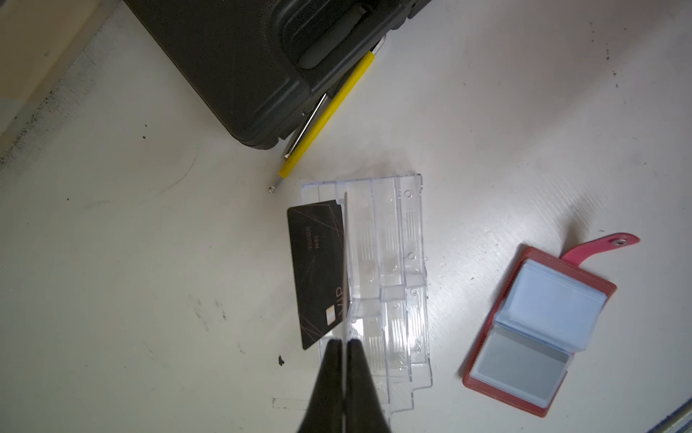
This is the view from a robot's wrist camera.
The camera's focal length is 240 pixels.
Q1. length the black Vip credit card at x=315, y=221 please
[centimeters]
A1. Probably 8.6 centimeters.

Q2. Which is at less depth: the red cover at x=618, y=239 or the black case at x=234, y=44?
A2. The black case.

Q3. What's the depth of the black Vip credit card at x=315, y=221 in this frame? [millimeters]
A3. I'd estimate 163 millimeters.

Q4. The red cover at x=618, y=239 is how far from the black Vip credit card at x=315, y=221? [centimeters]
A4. approx 27.2 centimeters

